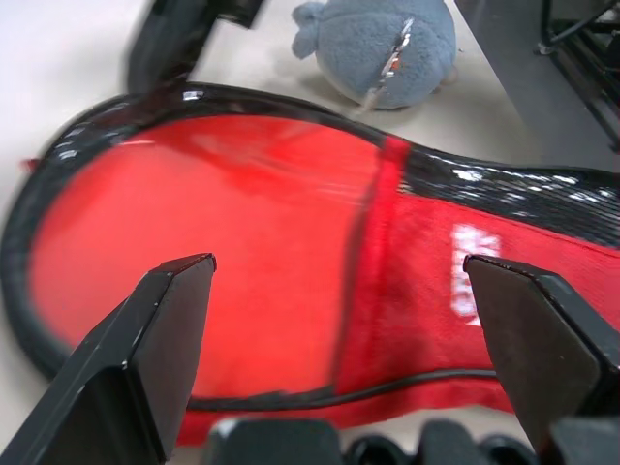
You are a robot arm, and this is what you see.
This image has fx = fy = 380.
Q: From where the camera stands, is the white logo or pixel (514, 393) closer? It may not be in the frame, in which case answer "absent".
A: pixel (514, 393)
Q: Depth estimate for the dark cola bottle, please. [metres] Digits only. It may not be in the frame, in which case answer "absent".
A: absent
